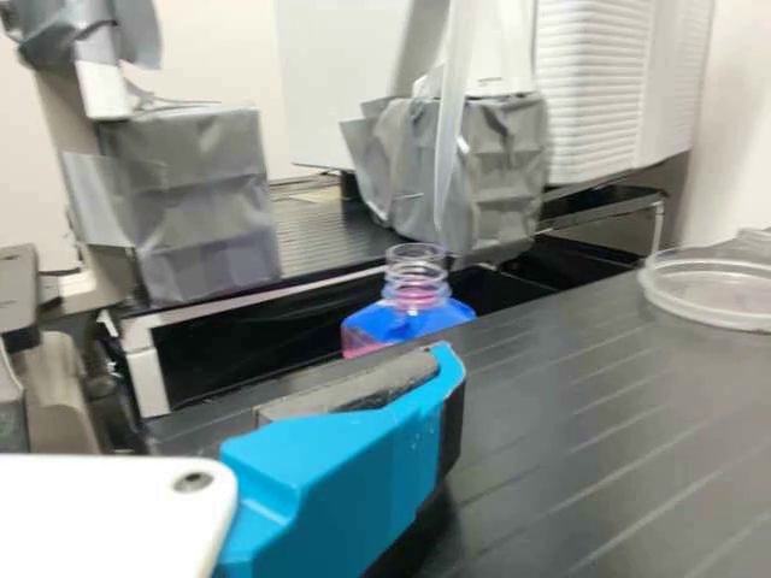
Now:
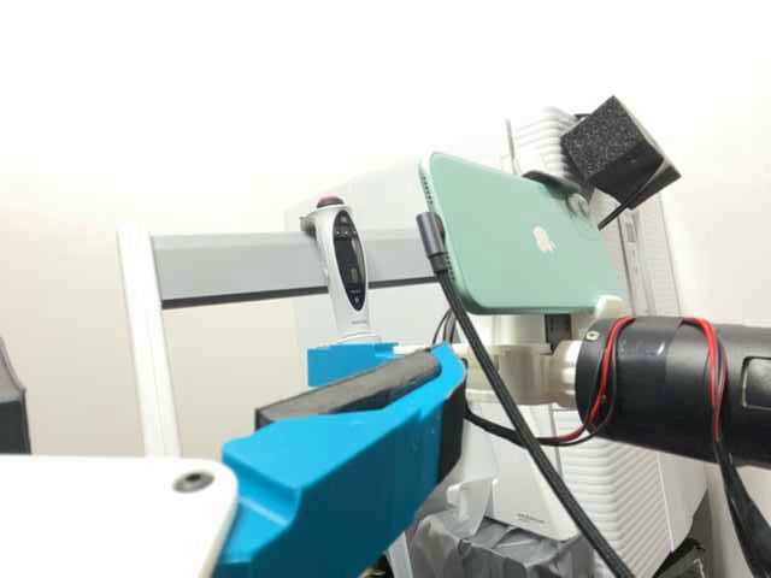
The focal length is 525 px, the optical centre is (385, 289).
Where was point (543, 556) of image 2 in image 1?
[493, 102]
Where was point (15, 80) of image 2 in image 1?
out of view
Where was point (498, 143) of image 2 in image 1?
out of view
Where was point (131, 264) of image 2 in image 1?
out of view
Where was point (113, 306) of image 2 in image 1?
out of view
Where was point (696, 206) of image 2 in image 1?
out of view
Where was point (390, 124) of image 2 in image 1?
out of view
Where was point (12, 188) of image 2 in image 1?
out of view
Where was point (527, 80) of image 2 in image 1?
out of view
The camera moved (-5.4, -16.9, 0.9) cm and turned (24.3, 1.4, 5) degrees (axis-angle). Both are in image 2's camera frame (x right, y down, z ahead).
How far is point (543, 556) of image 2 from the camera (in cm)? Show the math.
Match in image 1: (493, 102)
Lens distortion: small
Without the rotation = (493, 102) rotated by (-24.3, -1.4, -5) degrees = (468, 325)
Shift in y = 325 - 556 = -231 px
Pixels from centre = 325 - 289 = 36 px
Depth = (focal length * move down - pixels from centre * move ahead) / shift = (525 * (-16.9) - 36 * 0.9) / (-231) = (-8872.5 - 32.4) / (-231) = -8904.9 / (-231) = 38.5 cm
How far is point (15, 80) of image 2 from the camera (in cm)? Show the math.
Match in image 1: out of view, so can't triangulate
Estimated depth: about 109.2 cm
